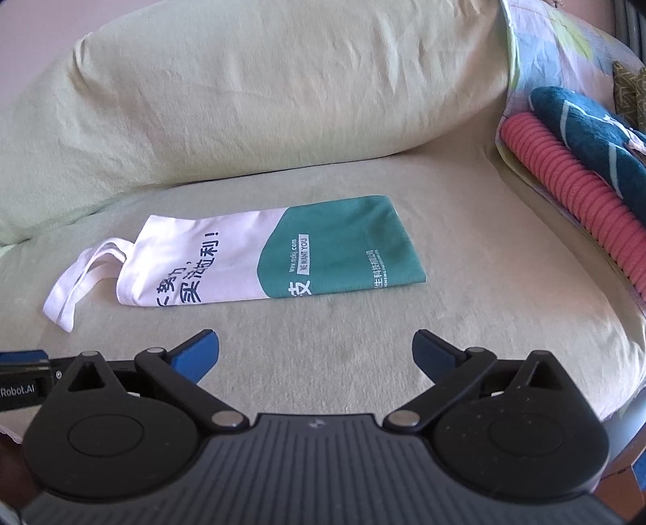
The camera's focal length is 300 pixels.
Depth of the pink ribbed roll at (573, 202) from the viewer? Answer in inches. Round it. 14
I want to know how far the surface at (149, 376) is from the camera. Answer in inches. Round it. 3
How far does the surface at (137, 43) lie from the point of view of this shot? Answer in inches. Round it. 14
